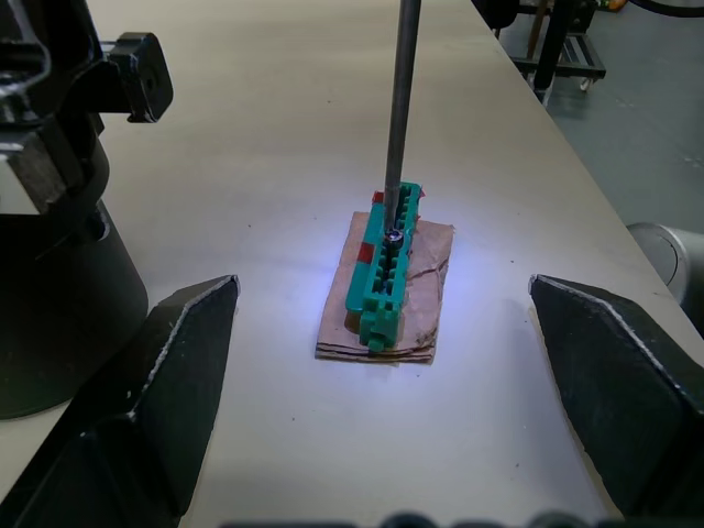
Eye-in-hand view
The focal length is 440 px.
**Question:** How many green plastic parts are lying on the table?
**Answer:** There is one green plastic part on the table.

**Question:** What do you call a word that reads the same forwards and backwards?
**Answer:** It is called a palindrome.

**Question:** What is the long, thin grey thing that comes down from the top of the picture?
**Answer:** It is a metal rod.

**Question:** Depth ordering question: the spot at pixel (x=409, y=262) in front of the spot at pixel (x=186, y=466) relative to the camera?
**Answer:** no

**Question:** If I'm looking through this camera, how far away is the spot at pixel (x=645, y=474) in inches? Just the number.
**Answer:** 2.5

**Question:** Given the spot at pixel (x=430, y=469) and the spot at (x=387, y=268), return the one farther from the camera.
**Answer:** spot at (x=387, y=268)

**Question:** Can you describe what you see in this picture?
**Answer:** Between two black gripper fingers, a metal rod reaches down to a green plastic part with red patches, which rests on a folded brown piece of material on a pale table.

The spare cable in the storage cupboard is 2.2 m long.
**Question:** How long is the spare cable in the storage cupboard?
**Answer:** The spare cable is 2.2 m long.

